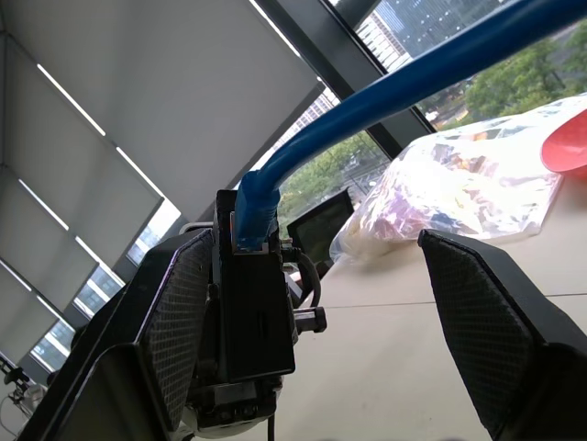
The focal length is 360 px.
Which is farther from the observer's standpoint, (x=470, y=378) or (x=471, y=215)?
(x=471, y=215)

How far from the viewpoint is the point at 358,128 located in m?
0.07

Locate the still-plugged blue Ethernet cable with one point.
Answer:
(385, 86)

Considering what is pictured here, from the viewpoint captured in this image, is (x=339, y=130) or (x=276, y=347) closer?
(x=339, y=130)

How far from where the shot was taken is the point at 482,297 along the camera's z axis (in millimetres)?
71

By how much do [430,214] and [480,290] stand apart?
426 millimetres

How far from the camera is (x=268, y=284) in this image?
0.416 ft

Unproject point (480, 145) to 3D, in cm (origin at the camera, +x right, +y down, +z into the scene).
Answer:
(25.8, -10.1, 48.6)

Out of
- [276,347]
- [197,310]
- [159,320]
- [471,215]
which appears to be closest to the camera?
[159,320]

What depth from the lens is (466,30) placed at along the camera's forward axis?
61mm

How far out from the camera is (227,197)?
14.2 cm

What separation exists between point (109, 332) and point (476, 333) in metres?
0.07

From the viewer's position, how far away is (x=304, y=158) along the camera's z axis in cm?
8.4

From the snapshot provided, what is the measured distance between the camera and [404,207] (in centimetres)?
52.2

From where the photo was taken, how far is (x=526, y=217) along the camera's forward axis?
1.249 ft

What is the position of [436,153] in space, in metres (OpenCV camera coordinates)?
(0.224, -0.101, 0.550)

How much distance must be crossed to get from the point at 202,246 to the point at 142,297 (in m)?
0.03

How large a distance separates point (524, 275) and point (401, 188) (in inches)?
19.77
